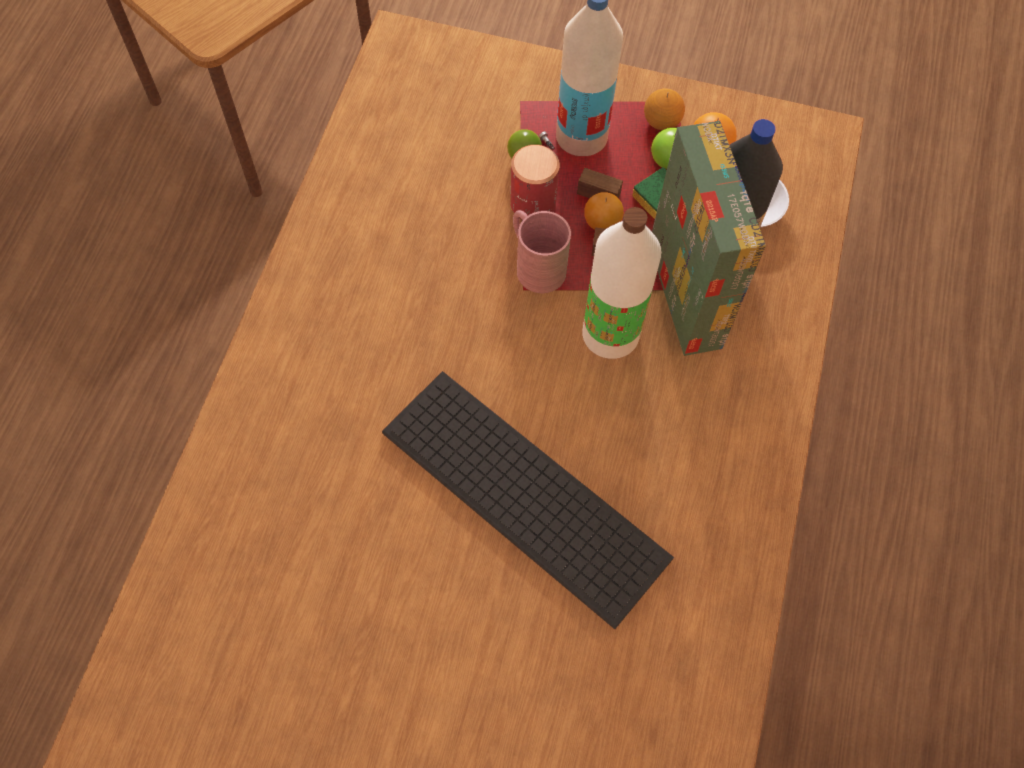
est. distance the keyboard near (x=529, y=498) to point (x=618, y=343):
0.27 m
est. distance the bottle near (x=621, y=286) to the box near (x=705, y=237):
0.13 m
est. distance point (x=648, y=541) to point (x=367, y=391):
0.47 m
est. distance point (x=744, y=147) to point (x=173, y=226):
1.49 m
